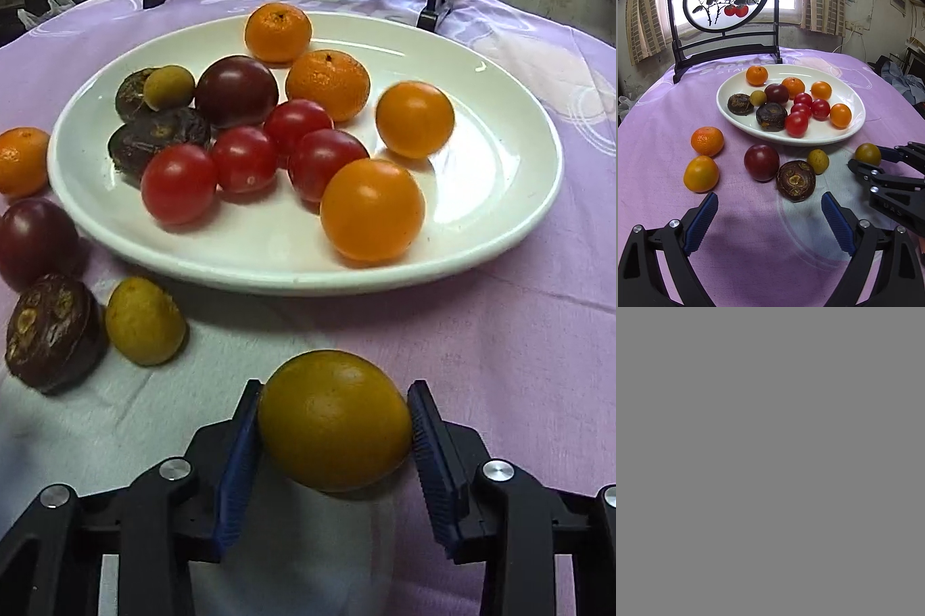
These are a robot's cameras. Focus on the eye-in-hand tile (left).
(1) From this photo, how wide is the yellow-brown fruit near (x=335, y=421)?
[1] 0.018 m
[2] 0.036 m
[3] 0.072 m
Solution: [2] 0.036 m
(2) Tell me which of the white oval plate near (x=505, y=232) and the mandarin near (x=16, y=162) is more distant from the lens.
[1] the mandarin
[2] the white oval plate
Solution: [1] the mandarin
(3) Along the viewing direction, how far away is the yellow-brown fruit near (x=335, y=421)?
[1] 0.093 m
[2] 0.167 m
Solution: [1] 0.093 m
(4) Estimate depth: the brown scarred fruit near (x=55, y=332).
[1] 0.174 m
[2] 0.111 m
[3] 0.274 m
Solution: [2] 0.111 m
